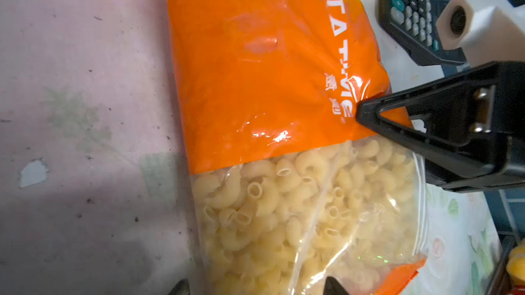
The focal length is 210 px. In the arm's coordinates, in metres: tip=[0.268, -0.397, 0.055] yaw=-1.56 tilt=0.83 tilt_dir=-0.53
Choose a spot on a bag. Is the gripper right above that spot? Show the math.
Bag: pixel (307, 196)
Where the gripper would land: (246, 284)
Gap right in the picture ≈ 0.033 m
Gap up in the picture ≈ 0.040 m
Picture right, in the arm's axes = (cos(yaw), sin(yaw)) = (cos(-1.56), sin(-1.56)) = (0.011, -1.000)
Picture up, in the arm's axes = (-sin(yaw), cos(yaw)) = (1.000, 0.011)
Move = gap right * picture right + gap up * picture up = 0.033 * (0.011, -1.000) + 0.040 * (1.000, 0.011) = (0.040, -0.033) m
Goal = tip + move = (0.268, -0.397) + (0.040, -0.033) = (0.308, -0.430) m
Distance to move = sqrt(0.040^2 + (-0.033)^2) = 0.052 m
Lined up (within 0.02 m)? 0.052 >= 0.02, so no
